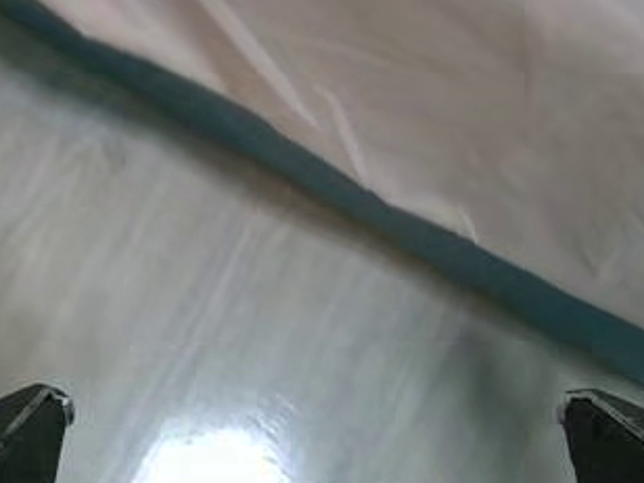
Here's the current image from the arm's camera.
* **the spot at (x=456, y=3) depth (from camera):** 0.316 m
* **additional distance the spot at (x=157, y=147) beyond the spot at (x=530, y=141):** 0.365 m
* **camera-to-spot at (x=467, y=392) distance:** 0.739 m
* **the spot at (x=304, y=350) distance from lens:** 0.716 m
